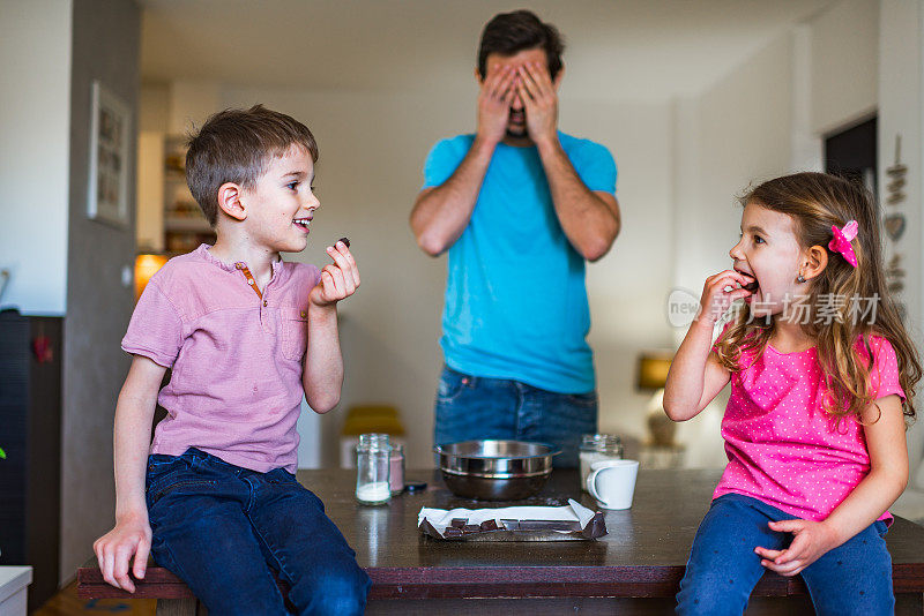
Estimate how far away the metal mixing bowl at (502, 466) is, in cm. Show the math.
Edges: (438, 468), (552, 468)
True size ≈ 17.9 cm
Apparent size = 552 - 438 = 114 px
Focal length ≈ 810 px
Depth = focal length × true size / apparent size = 810 × 17.9 / 114 = 127.2 cm
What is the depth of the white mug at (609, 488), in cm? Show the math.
Edges: (585, 484), (636, 484)
True size ≈ 8.0 cm
Apparent size = 636 - 585 = 51 px
Depth = focal length × true size / apparent size = 810 × 8.0 / 51 = 127.1 cm
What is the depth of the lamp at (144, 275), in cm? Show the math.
Edges: (167, 256), (135, 297)
True size ≈ 28.8 cm
Apparent size = √((167 - 135)² + (297 - 256)²) = 52 px
Depth = focal length × true size / apparent size = 810 × 28.8 / 52 = 448.6 cm
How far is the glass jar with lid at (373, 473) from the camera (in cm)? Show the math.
Edges: (374, 433), (373, 505)
True size ≈ 11.5 cm
Apparent size = √((374 - 373)² + (505 - 433)²) = 72 px
Depth = focal length × true size / apparent size = 810 × 11.5 / 72 = 129.4 cm
